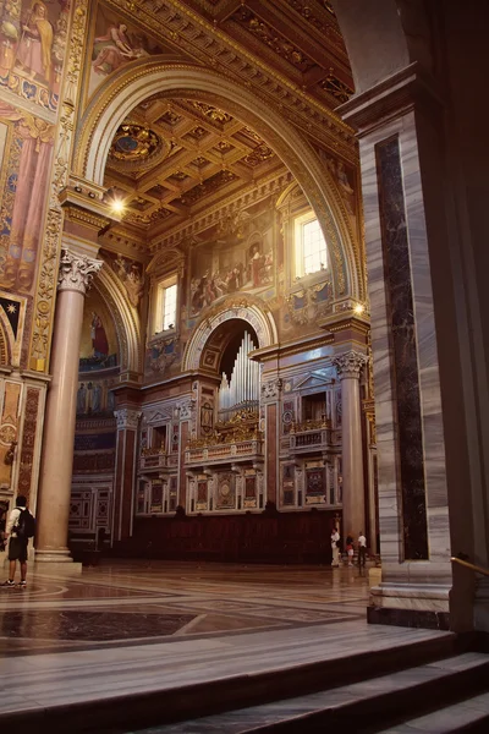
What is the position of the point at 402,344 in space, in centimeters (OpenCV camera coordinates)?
(118, -17, 468)

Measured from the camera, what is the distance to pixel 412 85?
4914 millimetres

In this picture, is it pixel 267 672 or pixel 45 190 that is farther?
pixel 45 190

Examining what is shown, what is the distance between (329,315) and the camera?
1775 cm

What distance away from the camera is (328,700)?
2482 mm

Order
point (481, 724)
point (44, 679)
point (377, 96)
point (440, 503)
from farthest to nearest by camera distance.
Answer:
point (377, 96)
point (440, 503)
point (481, 724)
point (44, 679)

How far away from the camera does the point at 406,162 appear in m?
4.96

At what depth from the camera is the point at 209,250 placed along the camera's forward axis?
22.6 metres

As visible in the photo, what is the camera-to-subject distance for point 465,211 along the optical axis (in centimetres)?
504

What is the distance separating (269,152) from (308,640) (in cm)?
1816

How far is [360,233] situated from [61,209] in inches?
362

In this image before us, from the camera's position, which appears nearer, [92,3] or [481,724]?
[481,724]

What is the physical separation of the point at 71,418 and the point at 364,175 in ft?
24.8

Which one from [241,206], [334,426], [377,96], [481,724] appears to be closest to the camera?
[481,724]

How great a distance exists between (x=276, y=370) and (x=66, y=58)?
10.5 m

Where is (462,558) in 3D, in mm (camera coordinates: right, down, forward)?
(1452, 1273, 4156)

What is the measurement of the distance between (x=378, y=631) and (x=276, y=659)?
131 centimetres

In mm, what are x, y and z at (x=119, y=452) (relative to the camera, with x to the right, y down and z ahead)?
(-4666, 3164, 23266)

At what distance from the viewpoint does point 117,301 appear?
23.5 meters

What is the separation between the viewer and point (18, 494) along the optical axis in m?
9.92

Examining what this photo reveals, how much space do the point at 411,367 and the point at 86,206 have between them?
348 inches

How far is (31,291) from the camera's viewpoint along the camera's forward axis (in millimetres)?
10859

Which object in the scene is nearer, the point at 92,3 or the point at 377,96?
the point at 377,96
